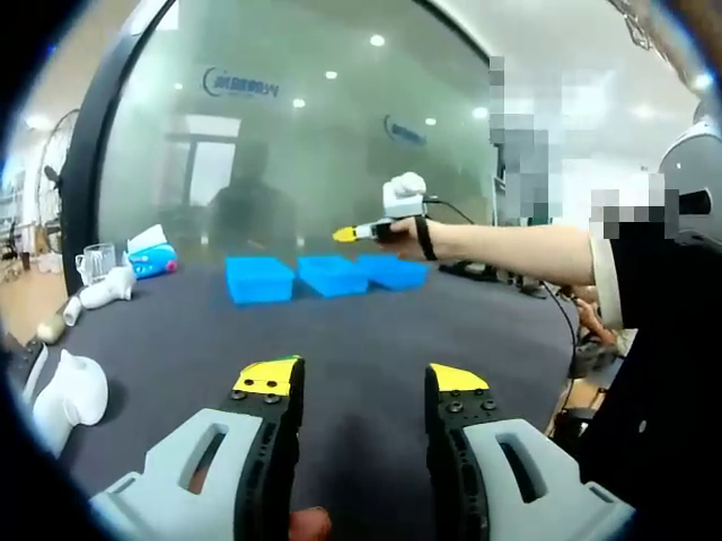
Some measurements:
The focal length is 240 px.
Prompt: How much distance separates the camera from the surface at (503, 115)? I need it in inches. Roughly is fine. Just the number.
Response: 42

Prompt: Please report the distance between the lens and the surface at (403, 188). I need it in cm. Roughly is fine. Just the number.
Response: 38

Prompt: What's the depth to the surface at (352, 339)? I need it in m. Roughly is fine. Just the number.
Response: 0.32

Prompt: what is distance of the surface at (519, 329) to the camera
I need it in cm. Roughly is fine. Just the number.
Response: 39

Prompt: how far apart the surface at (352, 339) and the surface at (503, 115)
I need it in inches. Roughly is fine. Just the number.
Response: 58

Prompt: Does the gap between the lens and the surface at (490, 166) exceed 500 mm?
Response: yes

